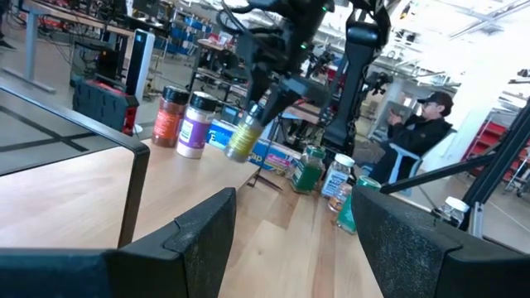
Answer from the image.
Let's figure out how wide the brown jar at (175,95) is. Report lengths in meters. Answer in a sentence.
To fit around the brown jar at (175,95), the fingers should spread 0.041 m.
Let's figure out how wide the purple label at (194,128) is. Report lengths in meters. Answer in a sentence.
To fit around the purple label at (194,128), the fingers should spread 0.043 m.
Measure longest side of the brown jar at (175,95). Report lengths in meters. Answer in a sentence.
The length of the brown jar at (175,95) is about 0.106 m.
